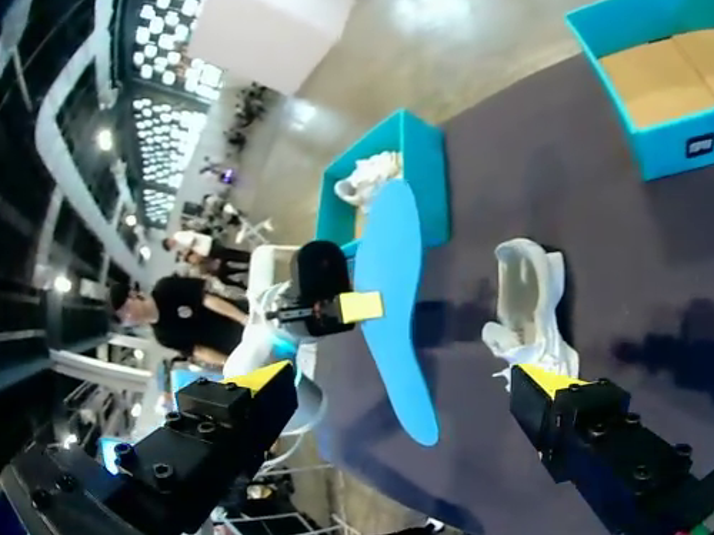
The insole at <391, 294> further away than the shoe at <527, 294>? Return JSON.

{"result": false}

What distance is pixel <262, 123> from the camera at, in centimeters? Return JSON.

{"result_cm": 670.6}

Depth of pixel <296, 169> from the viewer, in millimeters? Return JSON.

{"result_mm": 4211}

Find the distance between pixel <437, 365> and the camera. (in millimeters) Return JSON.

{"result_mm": 586}

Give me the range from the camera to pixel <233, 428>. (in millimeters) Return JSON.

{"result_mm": 72}

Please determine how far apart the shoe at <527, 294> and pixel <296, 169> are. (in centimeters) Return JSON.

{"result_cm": 422.3}

